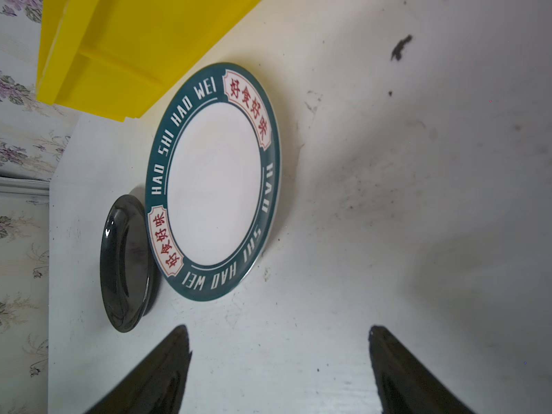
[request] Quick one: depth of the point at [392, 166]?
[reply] The camera is 11.7 cm from the point at [392, 166].
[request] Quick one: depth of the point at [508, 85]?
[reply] The camera is 9.3 cm from the point at [508, 85].
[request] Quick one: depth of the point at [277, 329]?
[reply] The camera is 15.5 cm from the point at [277, 329].
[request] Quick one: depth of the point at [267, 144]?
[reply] The camera is 15.2 cm from the point at [267, 144].
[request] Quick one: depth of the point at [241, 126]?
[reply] The camera is 17.9 cm from the point at [241, 126].
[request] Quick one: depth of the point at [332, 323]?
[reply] The camera is 13.2 cm from the point at [332, 323].
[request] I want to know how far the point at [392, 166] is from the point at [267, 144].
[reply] They're about 7.6 cm apart.
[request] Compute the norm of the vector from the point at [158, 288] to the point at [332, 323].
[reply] That's roughly 20.8 cm.
